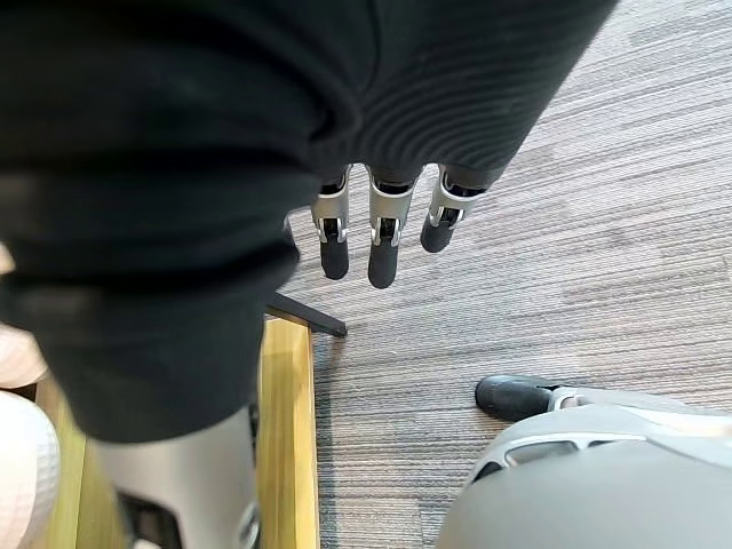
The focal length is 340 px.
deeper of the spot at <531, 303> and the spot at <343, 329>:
The spot at <343, 329>.
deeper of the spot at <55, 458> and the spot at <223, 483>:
The spot at <55, 458>.
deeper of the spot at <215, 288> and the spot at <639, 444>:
The spot at <639, 444>.
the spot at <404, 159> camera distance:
0.07 m.
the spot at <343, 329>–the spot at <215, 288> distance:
0.56 m.
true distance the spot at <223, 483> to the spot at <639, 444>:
0.15 m.
